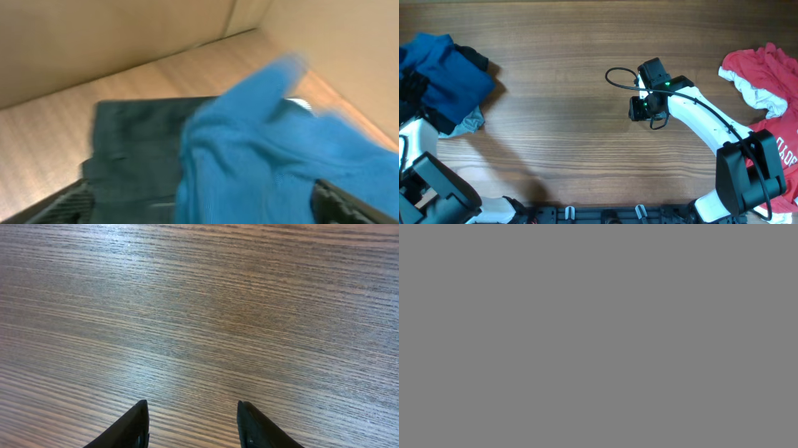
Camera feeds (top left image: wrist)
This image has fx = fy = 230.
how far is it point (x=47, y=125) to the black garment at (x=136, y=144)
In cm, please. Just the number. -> 11.8
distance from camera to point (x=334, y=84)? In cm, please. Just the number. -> 43.1
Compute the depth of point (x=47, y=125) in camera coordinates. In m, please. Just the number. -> 0.303
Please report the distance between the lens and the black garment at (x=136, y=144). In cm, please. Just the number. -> 30.3
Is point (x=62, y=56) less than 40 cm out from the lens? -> yes
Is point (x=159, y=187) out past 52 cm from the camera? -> no
